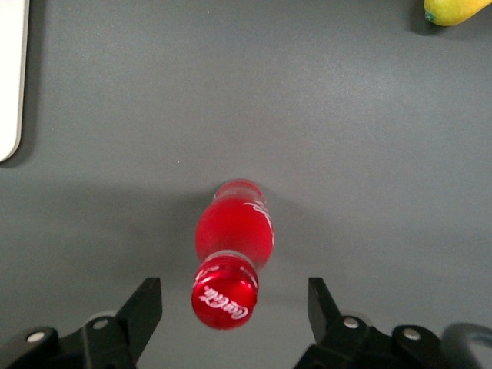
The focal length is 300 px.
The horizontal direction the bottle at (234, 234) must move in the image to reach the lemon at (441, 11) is right.
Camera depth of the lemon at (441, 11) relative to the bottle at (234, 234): farther.
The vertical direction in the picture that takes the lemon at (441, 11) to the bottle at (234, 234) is down.
